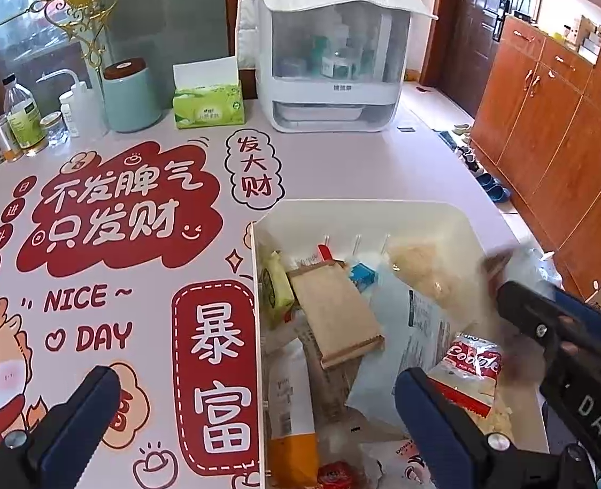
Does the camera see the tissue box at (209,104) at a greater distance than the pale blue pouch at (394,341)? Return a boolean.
True

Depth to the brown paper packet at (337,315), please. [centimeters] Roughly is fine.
The camera is 28 cm from the brown paper packet at (337,315).

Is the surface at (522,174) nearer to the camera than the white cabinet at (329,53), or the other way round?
The white cabinet at (329,53), by the look of it.

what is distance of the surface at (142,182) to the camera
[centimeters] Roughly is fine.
It's about 47 cm away.

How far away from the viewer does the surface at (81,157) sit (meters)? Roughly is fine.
Maybe 0.51 m.

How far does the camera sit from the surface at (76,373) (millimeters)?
It's about 267 mm away.

